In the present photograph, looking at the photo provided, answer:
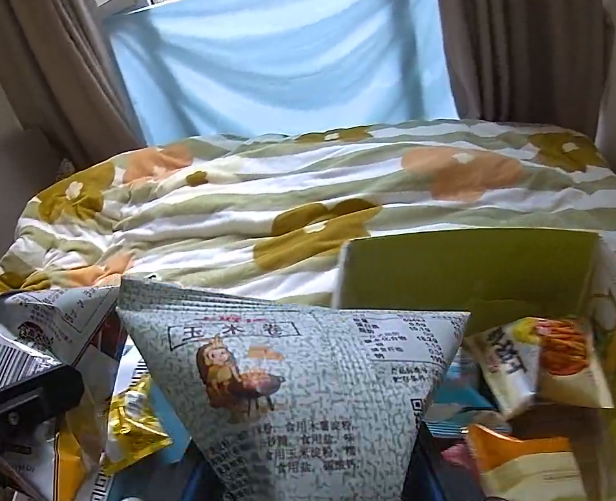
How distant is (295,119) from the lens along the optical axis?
1.41 m

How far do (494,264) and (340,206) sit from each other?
0.55 m

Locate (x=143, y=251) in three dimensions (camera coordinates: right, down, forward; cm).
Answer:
(-42.0, -1.1, 96.1)

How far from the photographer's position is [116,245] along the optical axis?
3.318ft

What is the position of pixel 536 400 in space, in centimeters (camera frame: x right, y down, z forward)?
(17.8, 10.8, 25.4)

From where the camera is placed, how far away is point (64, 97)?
1207 mm

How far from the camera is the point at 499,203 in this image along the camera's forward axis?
76.0 cm

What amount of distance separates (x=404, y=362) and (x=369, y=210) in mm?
740

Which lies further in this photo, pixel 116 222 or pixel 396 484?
pixel 116 222

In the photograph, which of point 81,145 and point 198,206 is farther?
point 81,145

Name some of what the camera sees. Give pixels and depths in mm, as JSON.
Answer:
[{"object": "yellow-green box", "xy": [463, 271], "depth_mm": 327}, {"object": "pale green patterned snack bag", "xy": [296, 399], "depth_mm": 85}]

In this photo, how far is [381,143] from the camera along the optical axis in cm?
100.1

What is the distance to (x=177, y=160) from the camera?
3.924ft

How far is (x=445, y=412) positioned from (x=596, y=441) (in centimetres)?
14.8

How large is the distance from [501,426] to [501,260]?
0.14m

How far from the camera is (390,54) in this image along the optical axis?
1.23 meters

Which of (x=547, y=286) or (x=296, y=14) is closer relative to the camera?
(x=547, y=286)

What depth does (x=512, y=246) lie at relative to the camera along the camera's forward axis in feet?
1.01
